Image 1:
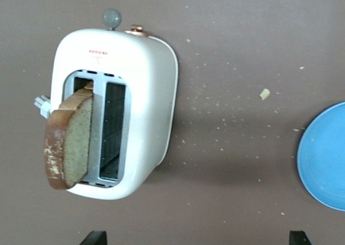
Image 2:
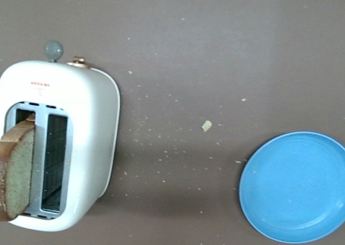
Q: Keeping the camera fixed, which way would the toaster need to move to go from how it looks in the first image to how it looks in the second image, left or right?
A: left
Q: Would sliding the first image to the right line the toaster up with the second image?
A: no
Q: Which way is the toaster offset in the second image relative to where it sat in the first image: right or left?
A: left
